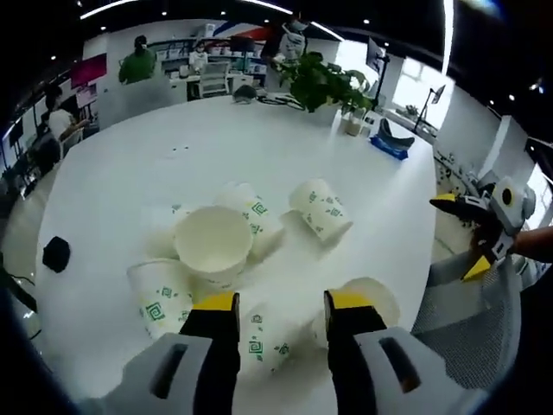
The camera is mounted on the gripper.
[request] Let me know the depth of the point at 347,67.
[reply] Maybe 156.7 in.
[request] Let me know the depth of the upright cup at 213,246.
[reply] Maybe 5.8 in.
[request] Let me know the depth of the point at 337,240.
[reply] Maybe 10.8 in.
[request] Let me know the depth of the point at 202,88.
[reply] Maybe 82.9 in.
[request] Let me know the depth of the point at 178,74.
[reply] Maybe 121.3 in.
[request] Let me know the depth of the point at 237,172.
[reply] Maybe 14.2 in.
